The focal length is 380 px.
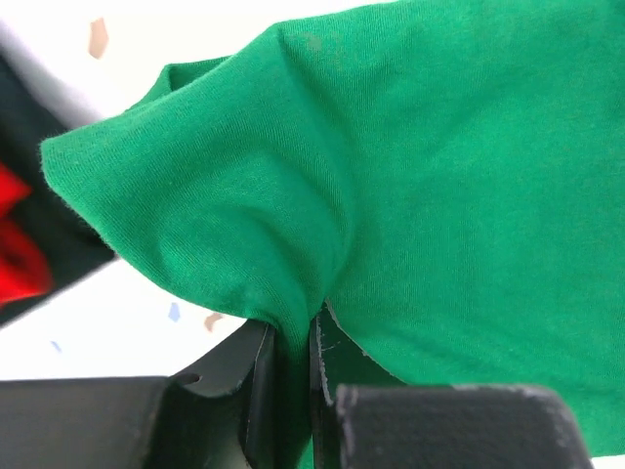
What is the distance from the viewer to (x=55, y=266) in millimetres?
150

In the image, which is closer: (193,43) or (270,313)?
(270,313)

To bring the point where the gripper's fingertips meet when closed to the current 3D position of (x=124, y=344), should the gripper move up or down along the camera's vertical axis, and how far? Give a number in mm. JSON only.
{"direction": "down", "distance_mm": 39}

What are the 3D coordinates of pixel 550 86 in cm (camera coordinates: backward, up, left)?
(-12.8, 5.2, -7.9)

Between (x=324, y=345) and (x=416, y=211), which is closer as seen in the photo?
(x=324, y=345)

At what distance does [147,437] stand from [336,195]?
0.10 m

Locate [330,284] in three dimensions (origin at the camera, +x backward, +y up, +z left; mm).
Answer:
(-143, -18, -4)

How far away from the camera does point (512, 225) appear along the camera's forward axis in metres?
0.15

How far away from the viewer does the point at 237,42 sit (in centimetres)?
15.5

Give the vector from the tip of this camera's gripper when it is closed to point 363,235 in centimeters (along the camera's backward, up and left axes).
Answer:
(0.0, 2.5, -2.6)

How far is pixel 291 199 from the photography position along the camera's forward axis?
0.12 m

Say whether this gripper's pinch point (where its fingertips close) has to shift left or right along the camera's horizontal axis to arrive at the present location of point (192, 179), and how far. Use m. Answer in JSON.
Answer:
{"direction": "left", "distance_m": 0.028}

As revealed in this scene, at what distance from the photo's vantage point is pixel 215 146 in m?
0.11

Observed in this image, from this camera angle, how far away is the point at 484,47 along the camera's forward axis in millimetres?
123

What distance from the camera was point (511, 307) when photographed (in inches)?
6.26

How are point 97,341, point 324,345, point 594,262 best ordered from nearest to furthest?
point 324,345 < point 594,262 < point 97,341

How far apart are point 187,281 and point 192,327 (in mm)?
112

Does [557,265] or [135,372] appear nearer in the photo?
[557,265]

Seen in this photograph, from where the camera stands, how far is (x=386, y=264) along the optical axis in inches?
6.04

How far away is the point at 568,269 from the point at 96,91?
0.22 m

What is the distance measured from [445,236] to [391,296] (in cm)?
3.3

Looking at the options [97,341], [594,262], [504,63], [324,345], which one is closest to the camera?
[324,345]

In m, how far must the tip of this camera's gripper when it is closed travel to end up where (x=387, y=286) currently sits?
0.04

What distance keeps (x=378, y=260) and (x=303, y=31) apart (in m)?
0.09

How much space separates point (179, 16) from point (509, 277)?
0.567ft

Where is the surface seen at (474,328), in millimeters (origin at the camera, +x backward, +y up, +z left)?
(-164, -39, -67)

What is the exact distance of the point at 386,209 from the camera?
14.8 centimetres
